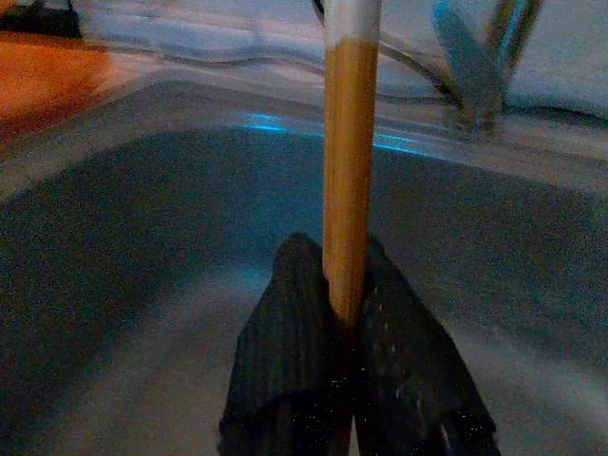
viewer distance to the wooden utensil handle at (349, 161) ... 6.6 centimetres.
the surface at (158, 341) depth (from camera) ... 31.5 centimetres.
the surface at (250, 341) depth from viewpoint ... 6.1 centimetres.
